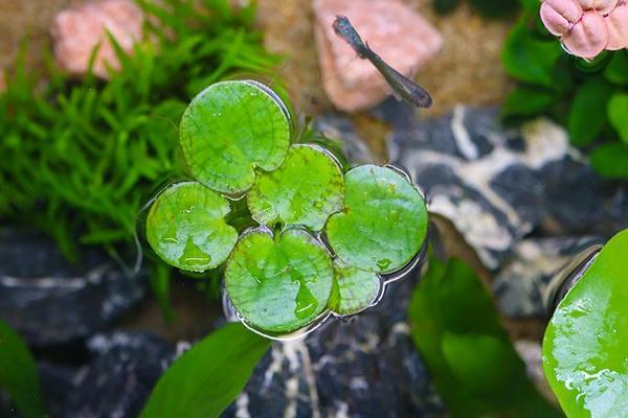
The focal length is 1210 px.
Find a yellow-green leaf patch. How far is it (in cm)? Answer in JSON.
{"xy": [278, 279], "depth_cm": 22.1}
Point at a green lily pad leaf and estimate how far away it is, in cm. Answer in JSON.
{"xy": [233, 134], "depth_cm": 22.7}
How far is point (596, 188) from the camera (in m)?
0.304
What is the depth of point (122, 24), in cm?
30.6
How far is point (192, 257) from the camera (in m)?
0.225
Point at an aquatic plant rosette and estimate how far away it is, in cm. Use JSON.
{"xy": [284, 214], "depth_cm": 22.5}
